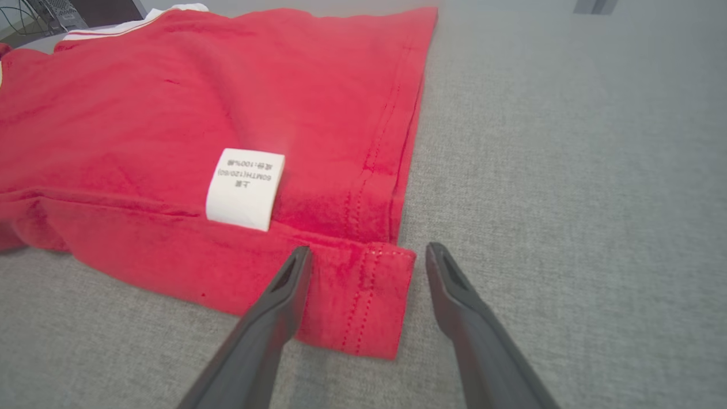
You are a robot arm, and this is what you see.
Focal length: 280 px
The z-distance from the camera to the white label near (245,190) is 11.0 cm.
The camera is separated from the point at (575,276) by 10.5 cm.
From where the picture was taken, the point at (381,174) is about 13.5 cm away.
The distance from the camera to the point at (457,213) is 12.6 cm.
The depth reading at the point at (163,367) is 10.4 cm.
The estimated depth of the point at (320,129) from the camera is 16.1 cm.
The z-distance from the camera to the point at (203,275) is 11.1 cm.
